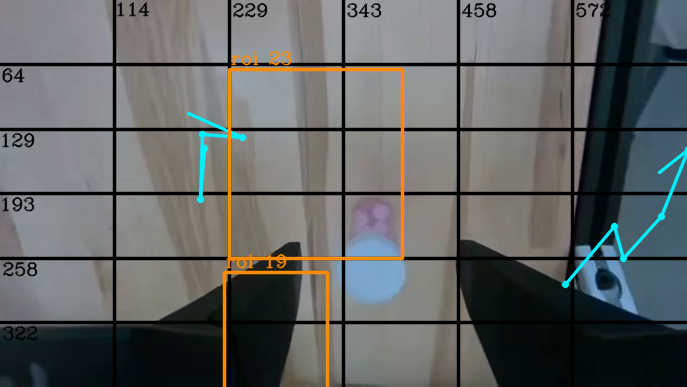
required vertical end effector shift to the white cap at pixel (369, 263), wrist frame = 1.2 cm down.
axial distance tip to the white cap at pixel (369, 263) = 1.6 cm.
